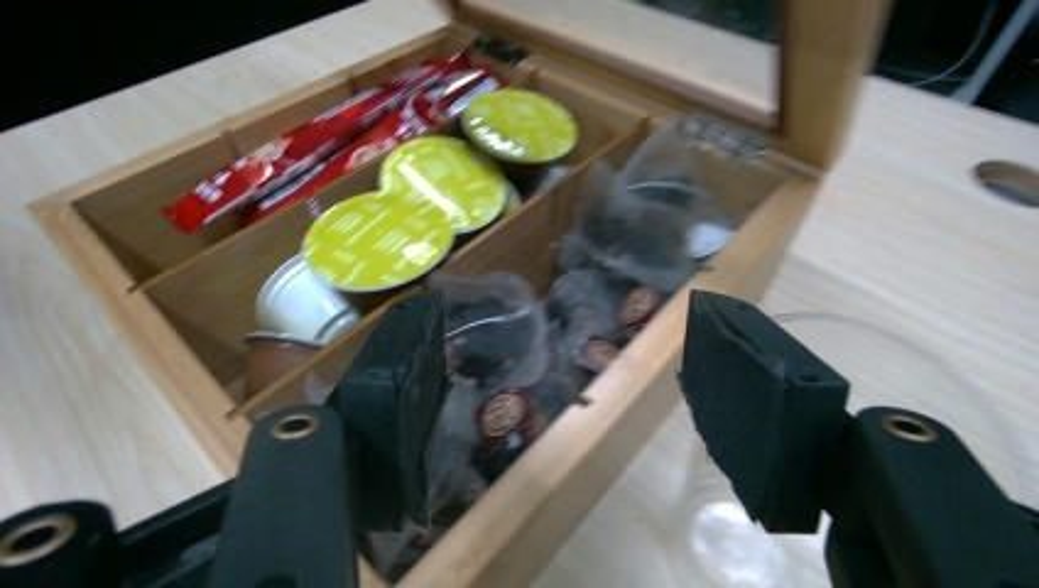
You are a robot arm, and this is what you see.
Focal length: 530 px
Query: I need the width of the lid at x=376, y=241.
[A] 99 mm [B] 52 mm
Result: B
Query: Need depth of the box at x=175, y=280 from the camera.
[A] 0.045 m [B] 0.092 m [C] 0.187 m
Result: C
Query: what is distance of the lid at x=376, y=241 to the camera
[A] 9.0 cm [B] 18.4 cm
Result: B
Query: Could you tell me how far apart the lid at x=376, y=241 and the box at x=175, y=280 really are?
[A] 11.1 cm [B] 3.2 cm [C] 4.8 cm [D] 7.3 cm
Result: D
